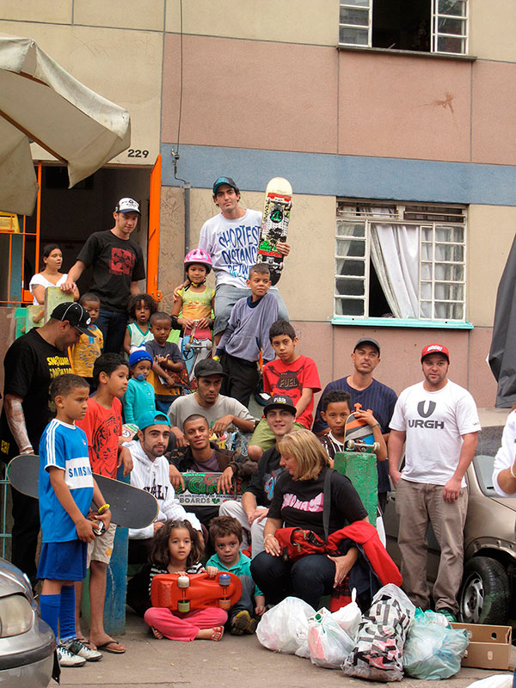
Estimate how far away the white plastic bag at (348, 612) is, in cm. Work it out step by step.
Opposite edges: (355, 590), (331, 616)
True span ≈ 23.1 cm
Span in the image = √((355 - 331)² + (616 - 590)²) = 35 px
Focal length ≈ 910 px
Depth = focal length · true span / span in the image = 910 · 23.1 / 35 = 600.6 cm
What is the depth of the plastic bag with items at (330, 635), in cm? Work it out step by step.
Opposite edges: (324, 609), (324, 668)
True span ≈ 37.9 cm
Span in the image = 668 - 609 = 59 px
Depth = focal length · true span / span in the image = 910 · 37.9 / 59 = 584.6 cm
